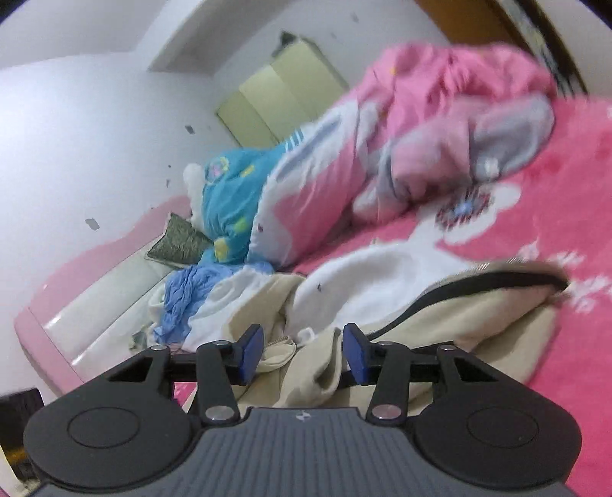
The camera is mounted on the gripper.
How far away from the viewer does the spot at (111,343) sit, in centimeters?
~92.6 centimeters

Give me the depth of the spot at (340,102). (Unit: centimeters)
~77.1 centimeters

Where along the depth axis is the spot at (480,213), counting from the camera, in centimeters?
~40.5 centimeters

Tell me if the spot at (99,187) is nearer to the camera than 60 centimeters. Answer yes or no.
No

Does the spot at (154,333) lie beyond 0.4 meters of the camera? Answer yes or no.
Yes

